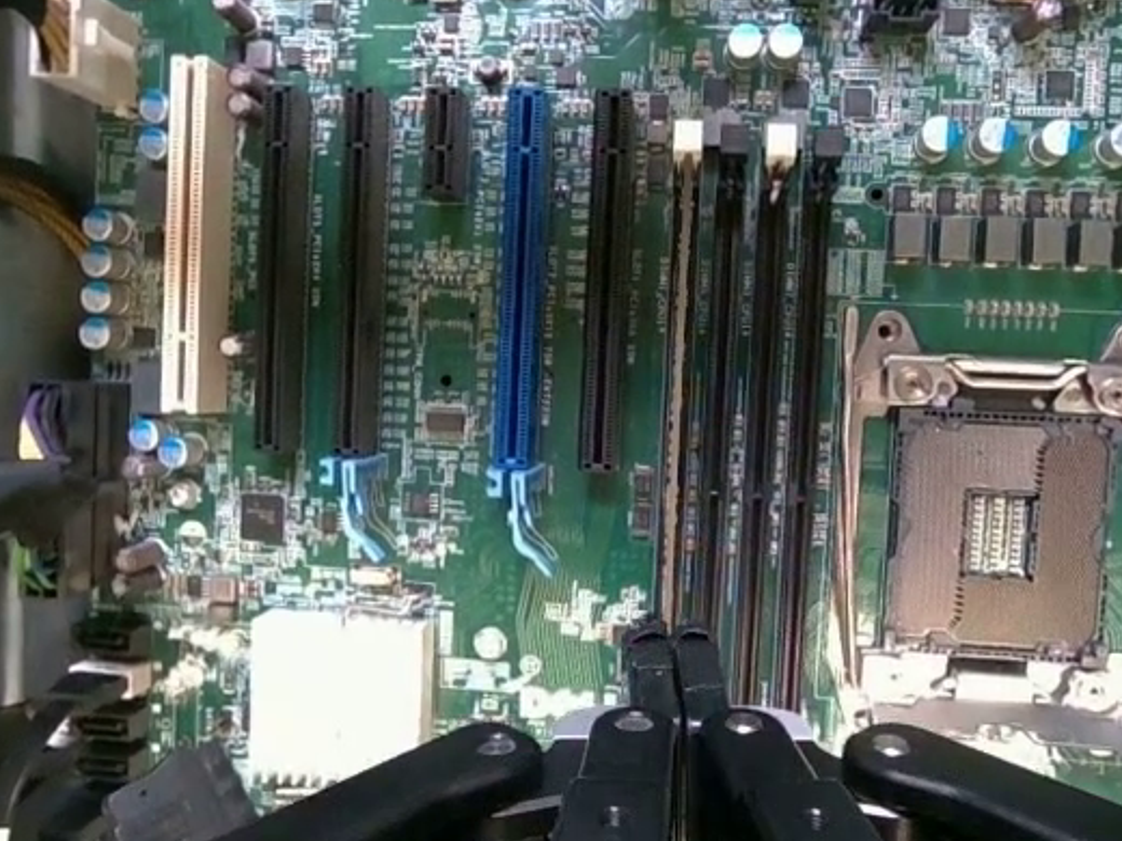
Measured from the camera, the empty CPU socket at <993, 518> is 0.200 metres away.
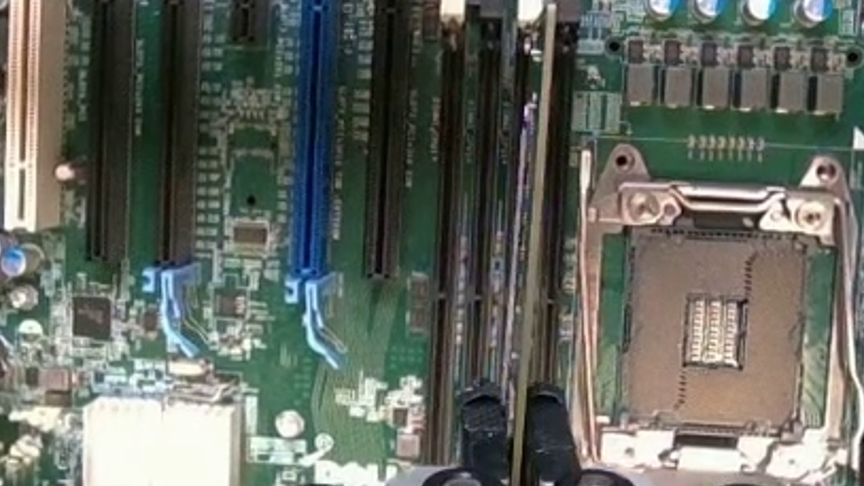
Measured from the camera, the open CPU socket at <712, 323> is 0.236 metres away.
